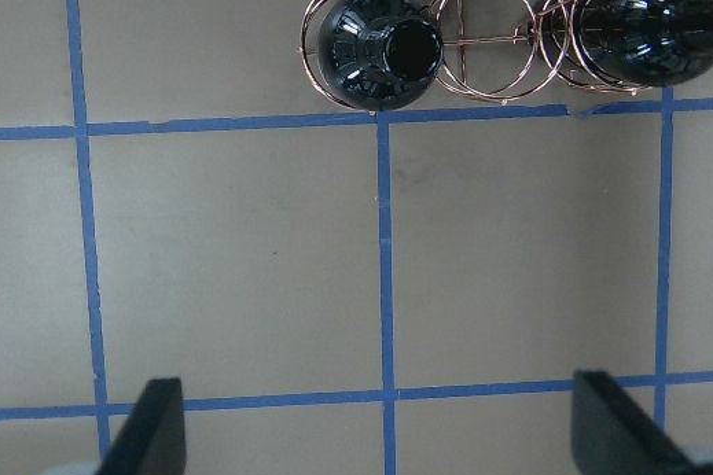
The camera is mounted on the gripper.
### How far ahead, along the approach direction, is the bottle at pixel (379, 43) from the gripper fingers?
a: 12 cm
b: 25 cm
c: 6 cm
a

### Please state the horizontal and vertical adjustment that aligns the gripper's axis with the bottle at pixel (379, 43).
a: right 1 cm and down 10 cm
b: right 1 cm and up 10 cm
b

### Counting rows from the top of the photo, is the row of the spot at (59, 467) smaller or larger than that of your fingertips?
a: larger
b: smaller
a

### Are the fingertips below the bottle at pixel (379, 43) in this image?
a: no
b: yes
b

